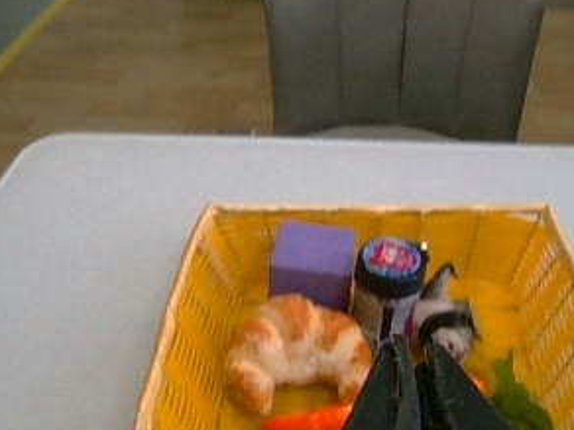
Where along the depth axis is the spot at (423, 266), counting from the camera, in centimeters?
Roughly 52.0 cm from the viewpoint.
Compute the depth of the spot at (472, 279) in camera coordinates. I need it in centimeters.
Roughly 62.5 cm from the viewpoint.
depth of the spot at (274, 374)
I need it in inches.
20.0 in from the camera.
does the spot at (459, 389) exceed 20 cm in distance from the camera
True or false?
False.
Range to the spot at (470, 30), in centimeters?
120.0 cm or so.
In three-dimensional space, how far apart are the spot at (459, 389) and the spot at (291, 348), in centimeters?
It's about 43.3 cm.
